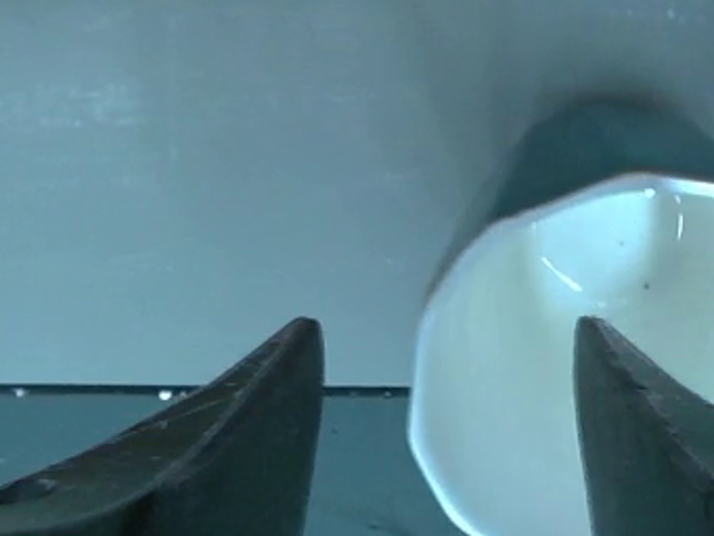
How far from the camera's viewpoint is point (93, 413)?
30.1cm

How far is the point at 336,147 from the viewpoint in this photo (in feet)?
0.816

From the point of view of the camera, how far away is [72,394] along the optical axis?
301 millimetres

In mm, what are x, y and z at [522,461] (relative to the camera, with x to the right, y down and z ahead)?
(35, 41, 173)

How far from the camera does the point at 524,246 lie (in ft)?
0.782

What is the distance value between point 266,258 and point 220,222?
0.060 ft

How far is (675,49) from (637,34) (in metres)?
0.011

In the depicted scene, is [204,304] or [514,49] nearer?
[514,49]

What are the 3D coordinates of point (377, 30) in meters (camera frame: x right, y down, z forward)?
(0.006, -0.068, 0.234)

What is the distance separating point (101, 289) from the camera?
284 mm

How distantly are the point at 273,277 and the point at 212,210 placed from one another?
28mm

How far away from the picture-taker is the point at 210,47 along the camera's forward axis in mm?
247

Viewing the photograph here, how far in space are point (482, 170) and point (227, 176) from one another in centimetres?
7.9

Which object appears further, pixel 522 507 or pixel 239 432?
pixel 522 507

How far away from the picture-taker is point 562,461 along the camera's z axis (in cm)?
18.2

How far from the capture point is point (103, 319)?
0.289 m

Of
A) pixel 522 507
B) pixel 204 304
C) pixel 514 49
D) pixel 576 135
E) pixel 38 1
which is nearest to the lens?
pixel 522 507
